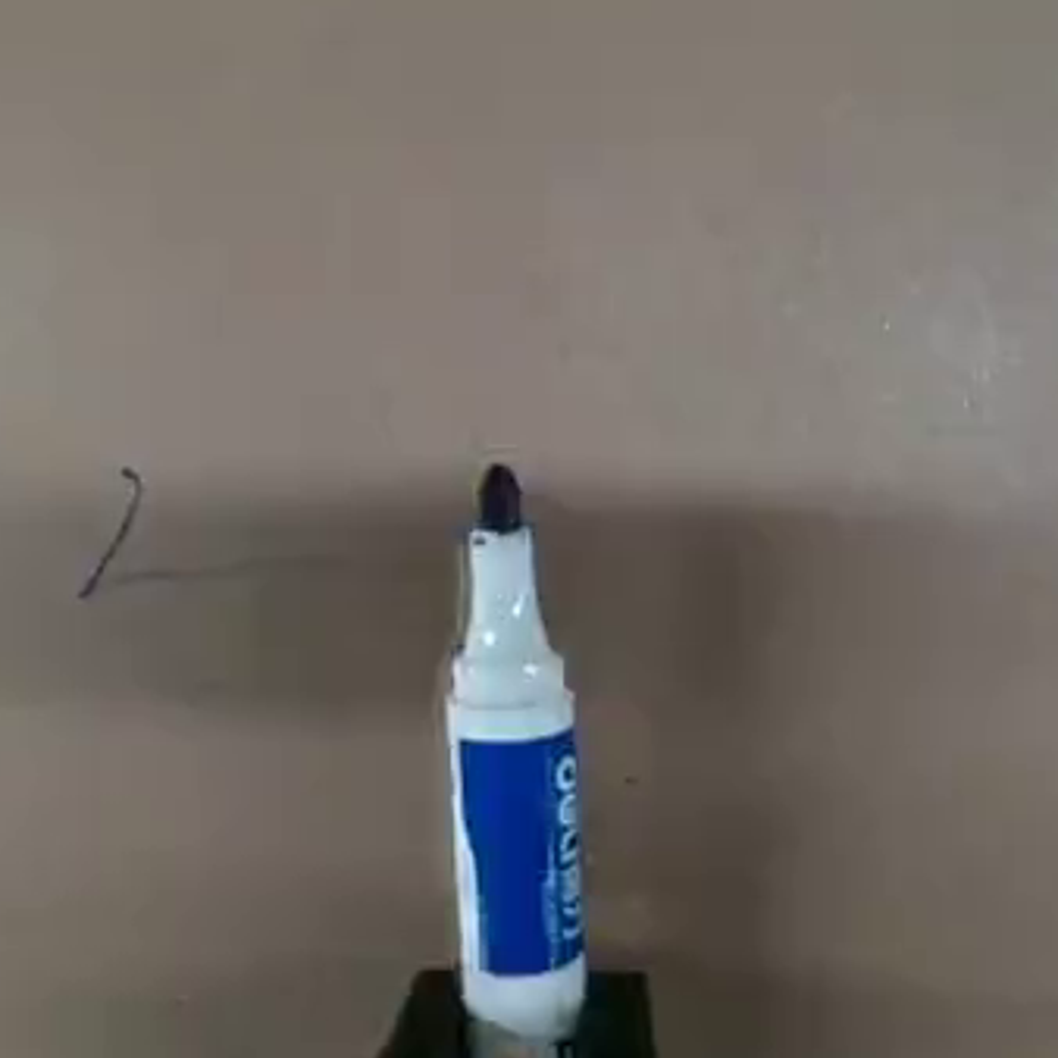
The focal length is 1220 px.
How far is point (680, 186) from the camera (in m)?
0.163
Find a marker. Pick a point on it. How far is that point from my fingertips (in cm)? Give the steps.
Where the fingertips would meet: at (538, 1025), depth ≈ 15.6 cm
Marker: at (514, 768), depth ≈ 13.3 cm
Ahead = object depth - fingertip depth = 13.3 - 15.6 = -2.3 cm
Right of the fingertips ≈ -0.1 cm
Down from the fingertips ≈ -3.6 cm
Straight-line distance = √(ahead² + right² + down²) = √((-2.3)² + (-0.1)² + (-3.6)²) = 4.3 cm
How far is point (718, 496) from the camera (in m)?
0.166
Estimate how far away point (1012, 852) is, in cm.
16.5
